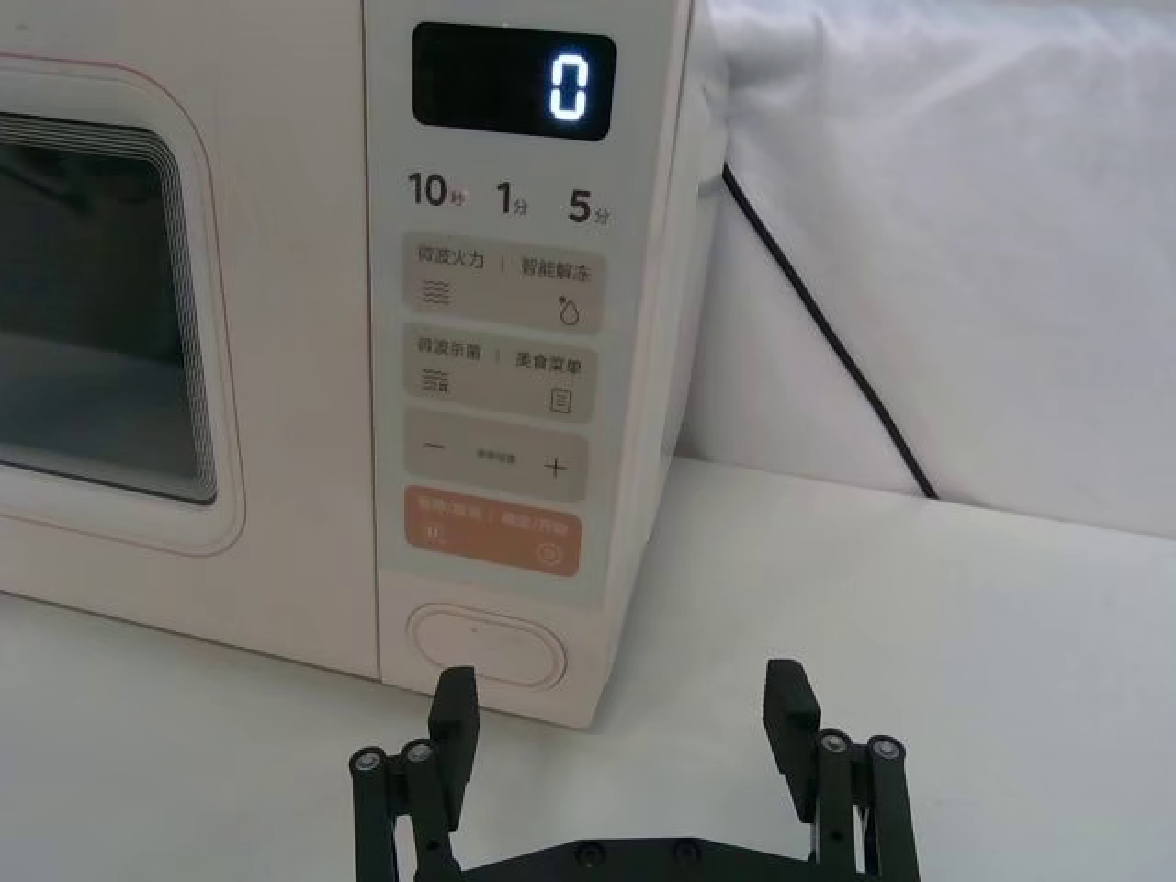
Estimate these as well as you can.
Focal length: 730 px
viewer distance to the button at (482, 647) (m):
0.25
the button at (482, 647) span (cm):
6
